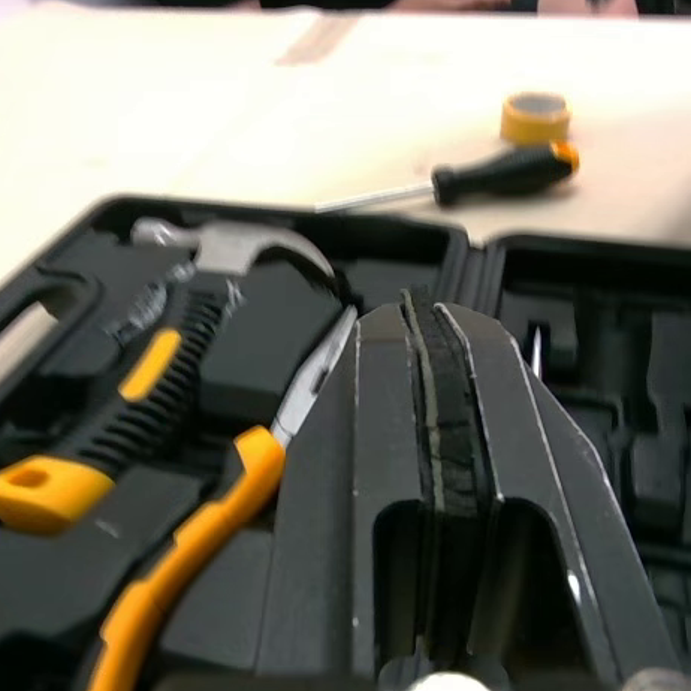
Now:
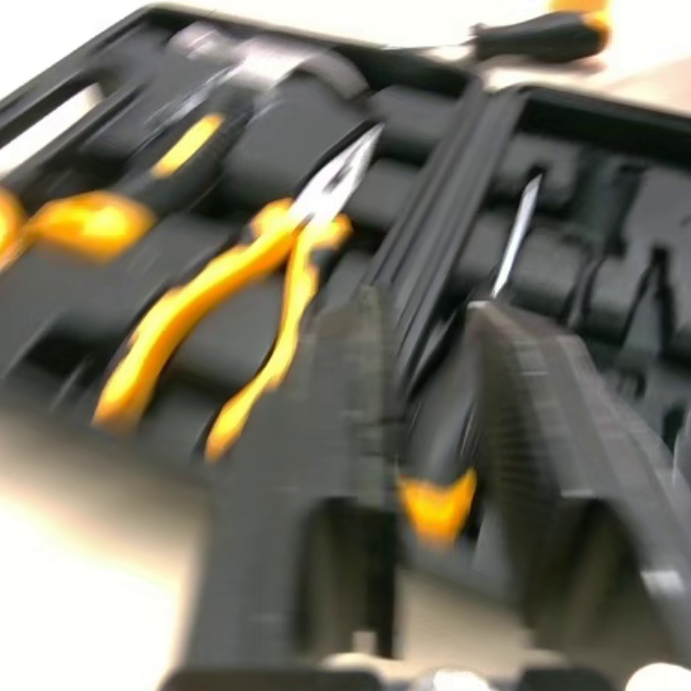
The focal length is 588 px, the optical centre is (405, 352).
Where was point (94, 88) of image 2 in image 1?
[50, 298]
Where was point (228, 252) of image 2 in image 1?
[205, 501]
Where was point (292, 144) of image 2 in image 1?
[267, 344]
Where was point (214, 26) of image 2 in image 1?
[173, 213]
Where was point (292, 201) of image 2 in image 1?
[274, 418]
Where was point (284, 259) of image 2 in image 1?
[274, 494]
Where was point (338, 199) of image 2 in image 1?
hidden
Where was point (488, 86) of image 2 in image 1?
[468, 243]
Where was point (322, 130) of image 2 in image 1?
[298, 322]
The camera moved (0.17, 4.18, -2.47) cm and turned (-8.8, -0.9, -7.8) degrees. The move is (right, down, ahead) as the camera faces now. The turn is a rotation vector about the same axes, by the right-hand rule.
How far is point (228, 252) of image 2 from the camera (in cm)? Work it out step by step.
Match in image 1: (205, 501)
Lens distortion: small
Without the rotation = (205, 501) rotated by (8.8, 0.9, 7.8) degrees = (208, 381)
Disparity in y = 381 - 252 = 129 px
Pixels from centre = 381 - 352 = 29 px
Depth = (focal length * move down - pixels from centre * move ahead) / disparity = (588 * 4.18 - 29 * (-2.47)) / 129 = (2457.84 - (-71.63)) / 129 = 2529.47 / 129 = 19.6 cm
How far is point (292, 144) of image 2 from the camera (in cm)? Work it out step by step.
Match in image 1: (267, 344)
Lens distortion: small
Without the rotation = (267, 344) rotated by (8.8, 0.9, 7.8) degrees = (283, 235)
Disparity in y = 235 - 144 = 91 px
Pixels from centre = 235 - 352 = -117 px
Depth = (focal length * move down - pixels from centre * move ahead) / disparity = (588 * 4.18 - (-117) * (-2.47)) / 91 = (2457.84 - 288.99) / 91 = 2168.85 / 91 = 23.8 cm
